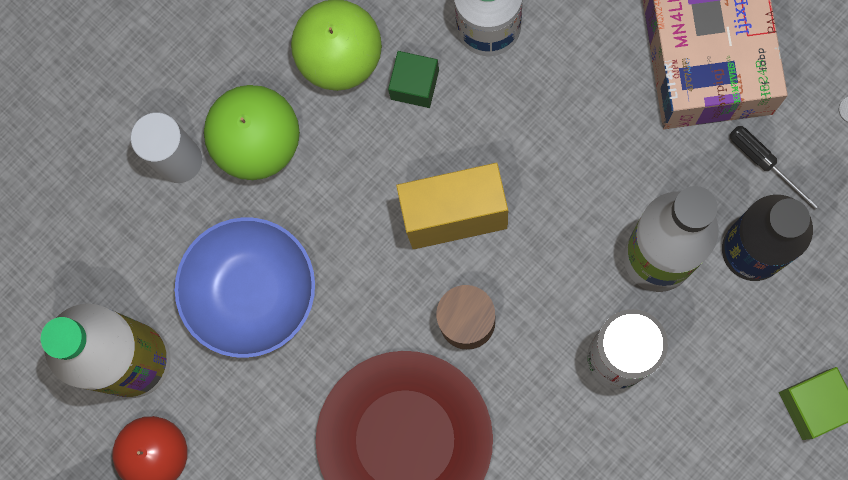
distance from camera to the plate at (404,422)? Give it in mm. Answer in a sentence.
From where the picture was taken, the plate at (404,422) is about 1196 mm away.
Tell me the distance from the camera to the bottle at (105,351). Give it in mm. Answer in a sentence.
The bottle at (105,351) sits 1056 mm from the camera.
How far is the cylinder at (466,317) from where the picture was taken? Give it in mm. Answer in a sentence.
From the lens, the cylinder at (466,317) is about 1154 mm away.
